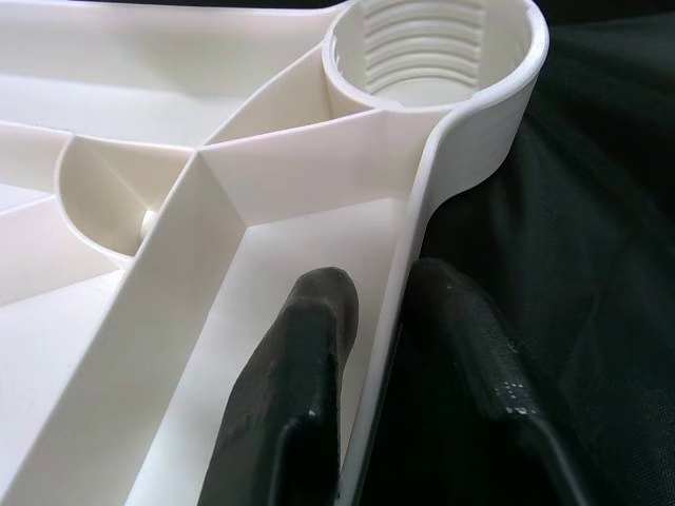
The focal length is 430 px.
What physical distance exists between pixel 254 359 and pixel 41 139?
0.12 m

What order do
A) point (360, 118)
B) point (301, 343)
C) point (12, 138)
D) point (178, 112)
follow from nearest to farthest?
point (301, 343)
point (360, 118)
point (12, 138)
point (178, 112)

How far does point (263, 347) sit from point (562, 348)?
0.07m

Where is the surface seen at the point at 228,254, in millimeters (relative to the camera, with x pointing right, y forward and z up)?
(-37, 139, 0)

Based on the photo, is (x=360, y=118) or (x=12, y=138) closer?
(x=360, y=118)

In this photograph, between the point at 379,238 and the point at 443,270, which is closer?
the point at 443,270

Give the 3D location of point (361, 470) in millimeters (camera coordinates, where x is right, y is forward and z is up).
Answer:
(3, 70, -36)

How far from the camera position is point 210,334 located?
5.08 inches

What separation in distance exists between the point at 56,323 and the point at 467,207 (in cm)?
13.9

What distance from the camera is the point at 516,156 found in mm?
140

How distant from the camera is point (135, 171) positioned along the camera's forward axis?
13.5 centimetres

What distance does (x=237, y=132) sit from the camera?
0.447 ft

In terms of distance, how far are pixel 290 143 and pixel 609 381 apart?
98 mm

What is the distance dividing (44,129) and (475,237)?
0.14 m

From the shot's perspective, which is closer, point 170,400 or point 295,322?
point 295,322

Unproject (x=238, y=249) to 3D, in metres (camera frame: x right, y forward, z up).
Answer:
(-0.035, 0.142, 0.001)

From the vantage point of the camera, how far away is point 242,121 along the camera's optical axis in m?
0.14

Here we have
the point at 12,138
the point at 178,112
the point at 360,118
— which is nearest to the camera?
the point at 360,118

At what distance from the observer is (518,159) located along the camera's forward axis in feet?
0.46

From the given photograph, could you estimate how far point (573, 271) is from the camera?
113 mm

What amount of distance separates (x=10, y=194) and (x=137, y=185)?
0.204 feet

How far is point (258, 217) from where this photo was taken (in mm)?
143

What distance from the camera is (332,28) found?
131 mm
